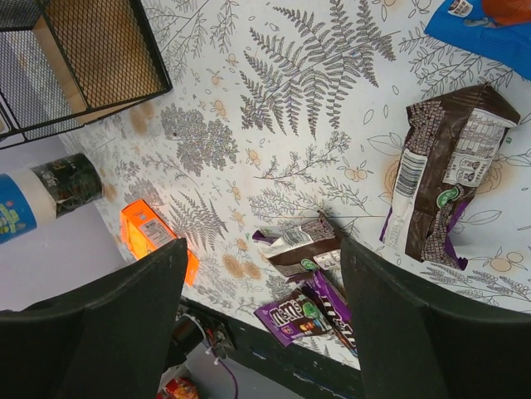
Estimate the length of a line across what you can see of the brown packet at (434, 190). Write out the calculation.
Physical size ≈ 11.1 cm
Opposite edges: (411, 256), (473, 86)
Size in pixels = sqrt((473 - 411)^2 + (256 - 86)^2) = 181 px
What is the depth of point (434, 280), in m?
0.256
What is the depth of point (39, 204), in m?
0.564
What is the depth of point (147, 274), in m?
0.100
